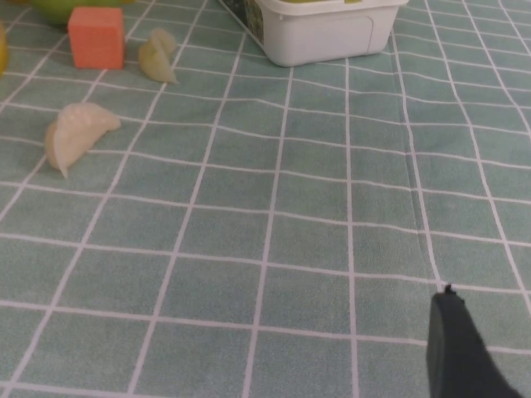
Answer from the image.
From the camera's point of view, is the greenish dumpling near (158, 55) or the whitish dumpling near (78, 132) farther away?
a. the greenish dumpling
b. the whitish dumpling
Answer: a. the greenish dumpling
